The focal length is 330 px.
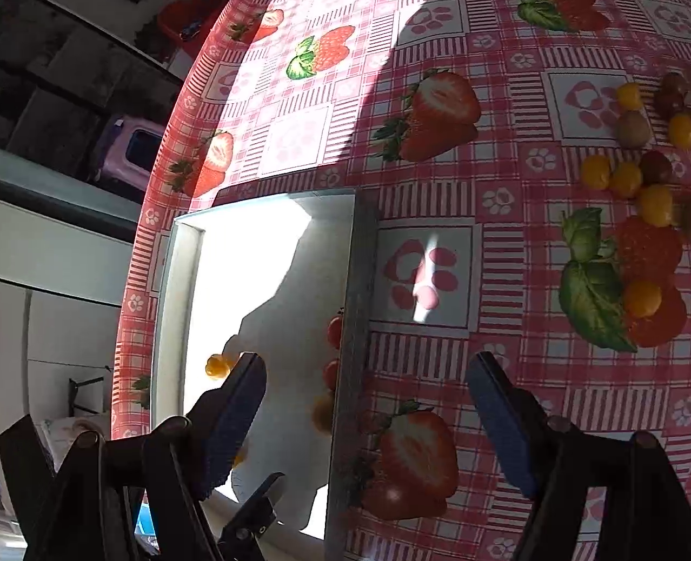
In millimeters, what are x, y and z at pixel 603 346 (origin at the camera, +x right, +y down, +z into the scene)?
(136, 37, 136)

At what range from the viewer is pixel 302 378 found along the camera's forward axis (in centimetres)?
22.5

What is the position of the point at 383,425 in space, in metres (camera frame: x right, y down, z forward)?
(0.023, 0.090, 0.194)

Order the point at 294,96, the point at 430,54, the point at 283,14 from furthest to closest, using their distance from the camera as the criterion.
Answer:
the point at 283,14 > the point at 294,96 > the point at 430,54

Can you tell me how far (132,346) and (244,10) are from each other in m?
0.490

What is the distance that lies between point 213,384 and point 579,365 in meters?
0.279

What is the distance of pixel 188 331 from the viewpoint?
30.4 centimetres

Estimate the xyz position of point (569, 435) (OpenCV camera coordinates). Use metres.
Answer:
(0.055, 0.040, 0.063)

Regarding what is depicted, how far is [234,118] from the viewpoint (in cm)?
34.4

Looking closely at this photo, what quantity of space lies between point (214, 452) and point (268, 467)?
190 mm

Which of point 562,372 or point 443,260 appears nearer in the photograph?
point 562,372

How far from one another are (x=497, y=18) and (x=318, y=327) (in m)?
0.299

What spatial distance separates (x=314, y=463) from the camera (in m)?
0.208

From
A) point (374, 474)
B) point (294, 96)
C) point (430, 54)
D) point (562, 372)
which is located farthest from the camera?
point (294, 96)

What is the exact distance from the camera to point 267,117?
31.2 centimetres

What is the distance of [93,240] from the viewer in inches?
41.31

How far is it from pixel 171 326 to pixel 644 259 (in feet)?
1.253

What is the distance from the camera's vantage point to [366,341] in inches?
8.26

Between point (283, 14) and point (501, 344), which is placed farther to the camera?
point (283, 14)

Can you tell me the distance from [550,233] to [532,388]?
0.088 meters

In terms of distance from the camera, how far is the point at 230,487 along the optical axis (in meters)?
0.243

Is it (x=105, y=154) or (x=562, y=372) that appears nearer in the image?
(x=562, y=372)

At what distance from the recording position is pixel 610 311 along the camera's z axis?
13.7cm
